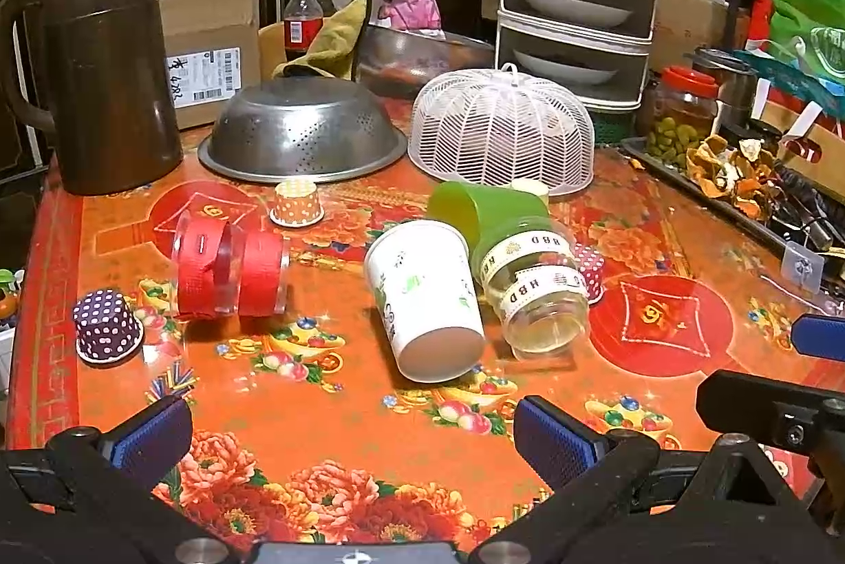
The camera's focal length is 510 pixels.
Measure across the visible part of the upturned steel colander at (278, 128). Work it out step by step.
Actual span: about 21.5 cm
Edges: (212, 130), (393, 125)
Span in the image = sqrt((393 - 212)^2 + (130 - 125)^2) = 181 px
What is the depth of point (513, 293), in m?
0.30
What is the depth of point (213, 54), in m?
0.64
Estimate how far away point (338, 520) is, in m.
0.23
